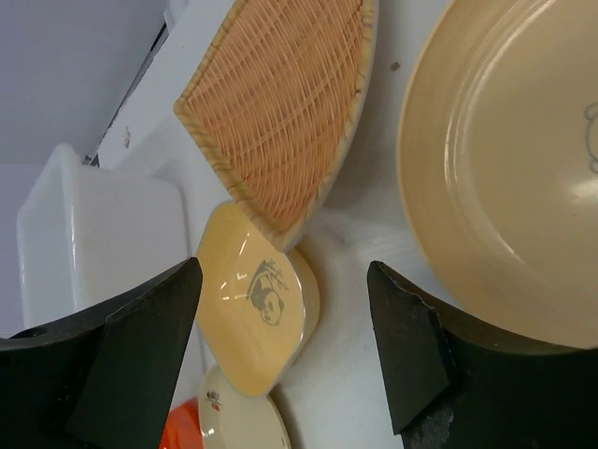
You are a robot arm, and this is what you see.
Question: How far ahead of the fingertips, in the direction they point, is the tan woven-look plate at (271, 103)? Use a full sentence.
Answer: Counting only the direction the gripper points, the tan woven-look plate at (271, 103) is ahead of the jaw tips by 7.2 inches.

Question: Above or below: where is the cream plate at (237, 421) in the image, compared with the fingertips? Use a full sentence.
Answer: In the image, the cream plate at (237, 421) is below the fingertips.

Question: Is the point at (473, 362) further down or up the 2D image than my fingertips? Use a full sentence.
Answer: The point at (473, 362) is further down in the 2D image.

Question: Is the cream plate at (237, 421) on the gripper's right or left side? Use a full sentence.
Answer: The cream plate at (237, 421) lies to the gripper's left.

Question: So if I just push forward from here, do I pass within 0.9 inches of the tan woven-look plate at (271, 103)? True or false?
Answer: false

